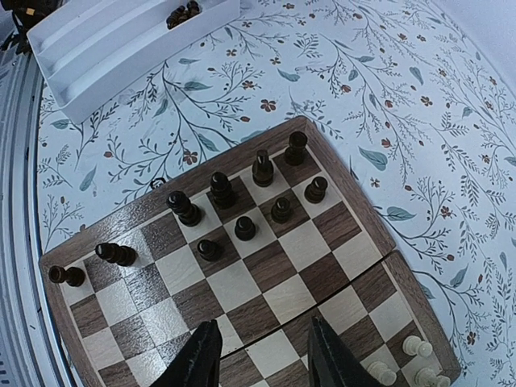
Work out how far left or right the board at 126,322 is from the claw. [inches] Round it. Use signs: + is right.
-4
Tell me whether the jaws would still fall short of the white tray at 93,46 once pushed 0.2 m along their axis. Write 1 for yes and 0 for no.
1
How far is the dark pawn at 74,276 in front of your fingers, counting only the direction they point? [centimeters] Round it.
7
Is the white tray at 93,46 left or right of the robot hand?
left
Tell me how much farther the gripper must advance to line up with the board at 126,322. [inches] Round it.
2
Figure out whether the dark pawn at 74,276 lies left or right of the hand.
left
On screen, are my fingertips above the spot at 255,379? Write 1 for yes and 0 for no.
1
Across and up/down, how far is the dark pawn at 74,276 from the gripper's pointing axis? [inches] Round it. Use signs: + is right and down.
[-6, 2]
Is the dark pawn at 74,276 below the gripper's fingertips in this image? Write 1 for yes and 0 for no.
0
